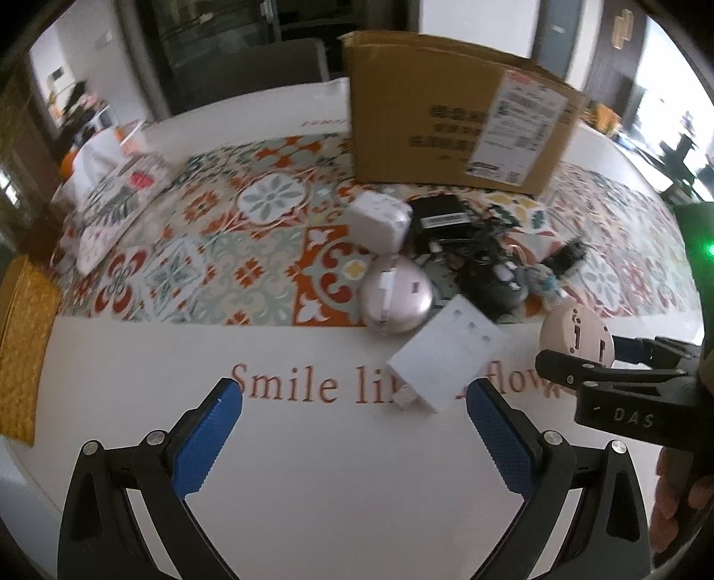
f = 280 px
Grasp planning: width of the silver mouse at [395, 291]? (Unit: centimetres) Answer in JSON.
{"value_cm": 4.9}
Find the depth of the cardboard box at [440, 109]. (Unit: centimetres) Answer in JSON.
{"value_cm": 18.8}
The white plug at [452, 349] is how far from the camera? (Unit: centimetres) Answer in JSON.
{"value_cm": 17.4}
